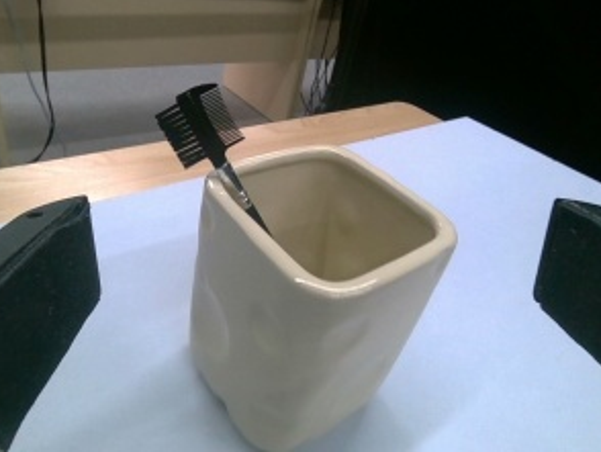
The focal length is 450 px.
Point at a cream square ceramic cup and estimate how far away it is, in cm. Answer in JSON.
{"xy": [317, 299], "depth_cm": 13.5}
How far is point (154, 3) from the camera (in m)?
1.477
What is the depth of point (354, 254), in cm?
22.4
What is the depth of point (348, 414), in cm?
20.8
